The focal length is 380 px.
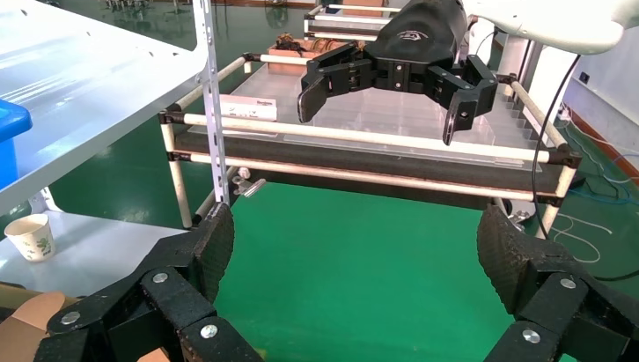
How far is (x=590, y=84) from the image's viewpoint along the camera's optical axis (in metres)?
3.09

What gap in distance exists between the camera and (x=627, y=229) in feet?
6.64

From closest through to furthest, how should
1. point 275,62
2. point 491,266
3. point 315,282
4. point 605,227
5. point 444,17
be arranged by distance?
point 491,266
point 444,17
point 315,282
point 275,62
point 605,227

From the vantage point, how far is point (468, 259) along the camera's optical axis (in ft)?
2.14

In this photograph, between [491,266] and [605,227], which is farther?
[605,227]

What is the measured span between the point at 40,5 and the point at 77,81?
0.23m

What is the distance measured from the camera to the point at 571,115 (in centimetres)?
328.8

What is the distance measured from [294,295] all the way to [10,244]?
0.66 meters

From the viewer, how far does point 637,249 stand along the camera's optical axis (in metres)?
1.89

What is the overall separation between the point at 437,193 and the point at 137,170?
201.2 centimetres

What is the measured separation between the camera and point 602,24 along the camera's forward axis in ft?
1.52

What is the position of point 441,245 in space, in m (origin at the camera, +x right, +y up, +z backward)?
(0.223, -0.117, -0.685)

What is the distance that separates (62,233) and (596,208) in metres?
2.58

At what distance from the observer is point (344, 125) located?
1.10 meters

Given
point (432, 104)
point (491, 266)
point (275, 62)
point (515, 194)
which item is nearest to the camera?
point (491, 266)

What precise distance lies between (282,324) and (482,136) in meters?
0.81

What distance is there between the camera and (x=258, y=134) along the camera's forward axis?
108.2 cm

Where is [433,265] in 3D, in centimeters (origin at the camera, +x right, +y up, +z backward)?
(19.5, -14.5, -64.1)

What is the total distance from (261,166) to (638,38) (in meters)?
2.98

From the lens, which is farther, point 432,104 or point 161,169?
point 161,169

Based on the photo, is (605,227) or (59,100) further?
(605,227)

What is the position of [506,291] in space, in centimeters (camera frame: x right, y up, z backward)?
(6.5, -3.8, -12.9)

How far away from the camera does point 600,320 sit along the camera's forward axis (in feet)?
0.32
